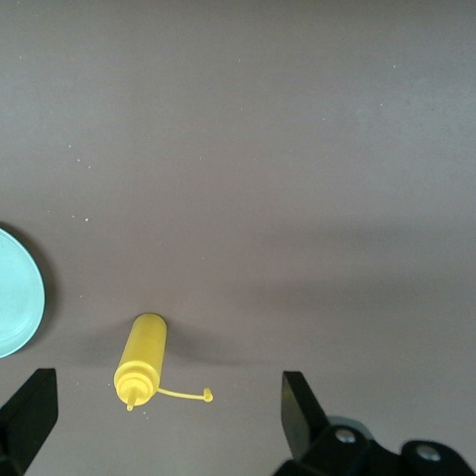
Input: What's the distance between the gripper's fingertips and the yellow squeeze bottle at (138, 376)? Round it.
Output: 9 inches
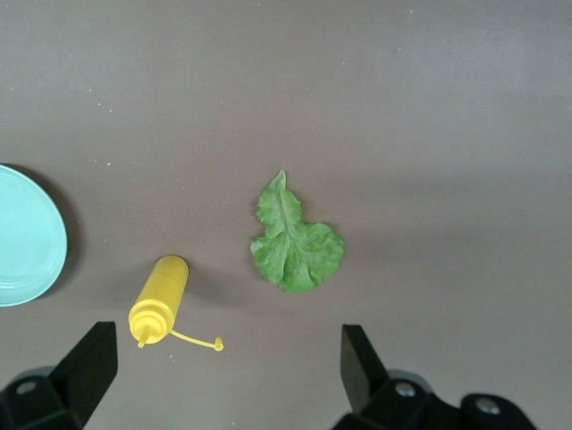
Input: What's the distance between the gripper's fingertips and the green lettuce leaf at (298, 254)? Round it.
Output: 15 inches
